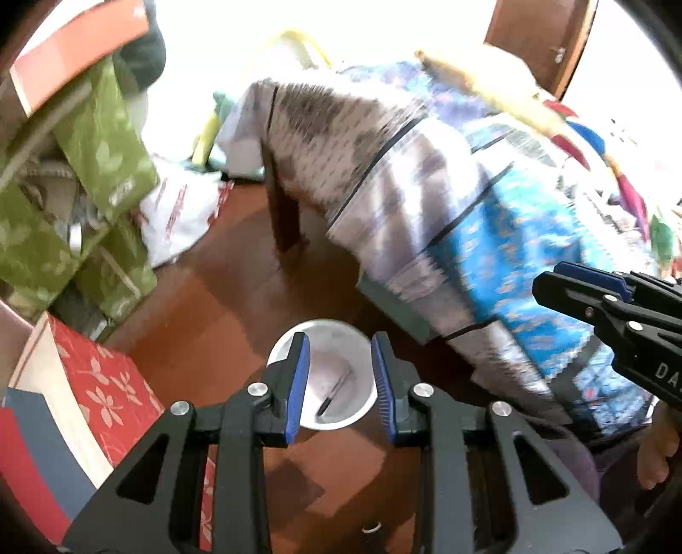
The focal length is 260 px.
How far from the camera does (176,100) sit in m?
0.588

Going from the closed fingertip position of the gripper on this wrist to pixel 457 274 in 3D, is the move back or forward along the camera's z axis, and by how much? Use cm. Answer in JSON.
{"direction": "forward", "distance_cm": 14.1}

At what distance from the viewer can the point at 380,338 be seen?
110 millimetres

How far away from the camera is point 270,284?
670 millimetres

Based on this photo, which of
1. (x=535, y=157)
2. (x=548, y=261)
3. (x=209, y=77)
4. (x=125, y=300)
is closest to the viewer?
(x=548, y=261)

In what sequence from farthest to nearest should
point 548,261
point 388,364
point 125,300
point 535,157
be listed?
point 125,300
point 535,157
point 548,261
point 388,364

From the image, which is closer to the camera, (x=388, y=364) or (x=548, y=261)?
(x=388, y=364)

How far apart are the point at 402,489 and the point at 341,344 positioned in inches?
15.41

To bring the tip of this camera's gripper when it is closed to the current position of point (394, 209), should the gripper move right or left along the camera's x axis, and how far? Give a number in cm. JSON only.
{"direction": "right", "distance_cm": 5.9}

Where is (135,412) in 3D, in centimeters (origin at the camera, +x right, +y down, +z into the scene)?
(-38.8, 25.9, 32.7)

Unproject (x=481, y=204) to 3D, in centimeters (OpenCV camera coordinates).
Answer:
(15.7, -7.9, 25.6)

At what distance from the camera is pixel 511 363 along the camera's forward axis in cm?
26.2

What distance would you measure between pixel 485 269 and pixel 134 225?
0.808 meters

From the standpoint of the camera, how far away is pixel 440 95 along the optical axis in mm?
284

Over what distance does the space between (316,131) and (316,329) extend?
31.3cm

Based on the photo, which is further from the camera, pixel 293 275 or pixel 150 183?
pixel 293 275

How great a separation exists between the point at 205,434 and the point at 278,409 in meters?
0.026

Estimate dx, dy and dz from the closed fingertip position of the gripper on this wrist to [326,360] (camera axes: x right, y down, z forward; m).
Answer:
(-0.032, 0.151, 0.419)

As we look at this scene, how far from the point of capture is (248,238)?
737 mm

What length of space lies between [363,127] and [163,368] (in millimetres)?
675

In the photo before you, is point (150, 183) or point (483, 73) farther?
point (483, 73)

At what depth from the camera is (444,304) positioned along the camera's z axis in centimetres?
30.5

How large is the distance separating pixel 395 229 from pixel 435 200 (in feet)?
0.183

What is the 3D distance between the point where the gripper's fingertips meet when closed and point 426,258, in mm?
196

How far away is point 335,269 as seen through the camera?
71.0 cm

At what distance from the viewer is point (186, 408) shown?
6.4cm

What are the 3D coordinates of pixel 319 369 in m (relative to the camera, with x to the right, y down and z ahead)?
(-0.047, 0.207, 0.548)
